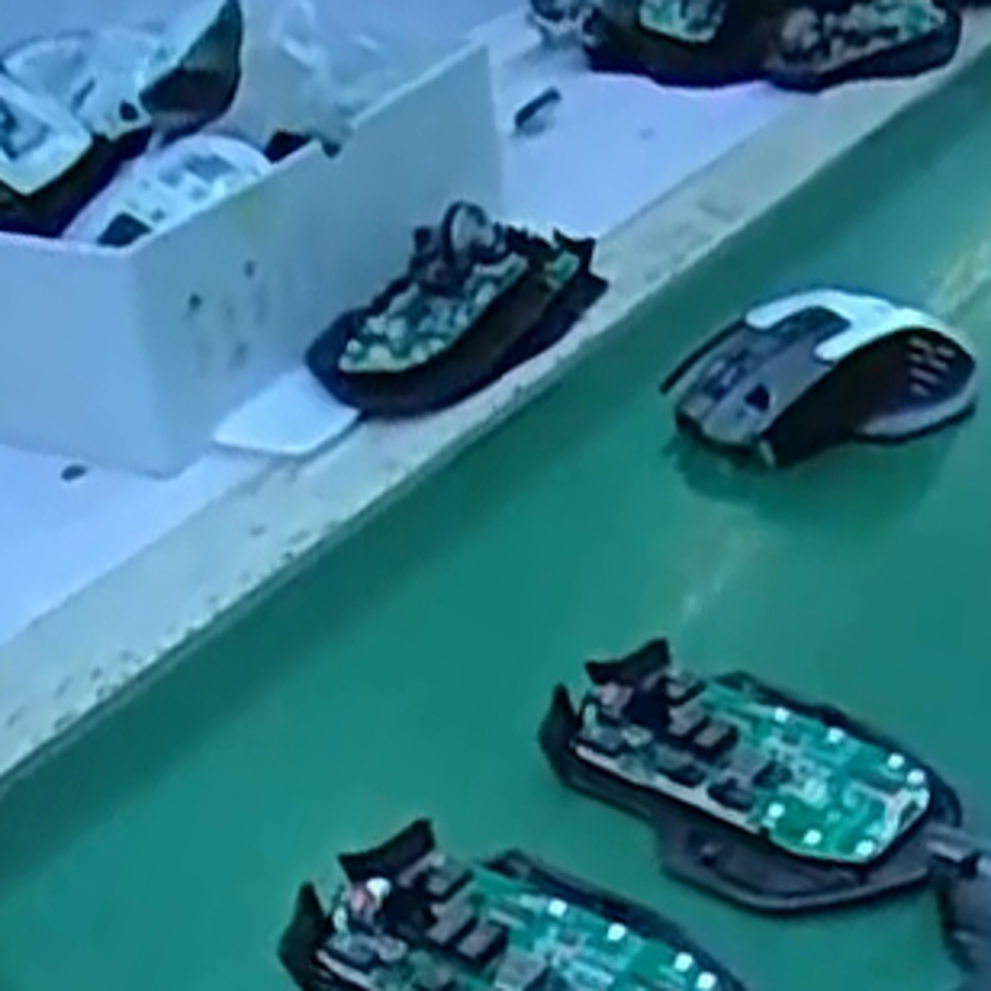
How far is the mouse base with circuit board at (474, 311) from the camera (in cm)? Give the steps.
Endpoints: (540, 232), (363, 419)
Physical size ~ 10.2 cm
Size in the image = sqrt((540 - 363)**2 + (419 - 232)**2) = 257 px
Focal length ~ 2000 px
Distance from the camera = focal length * physical size / size in the image = 2000 * 10.2 / 257 = 79.4 cm
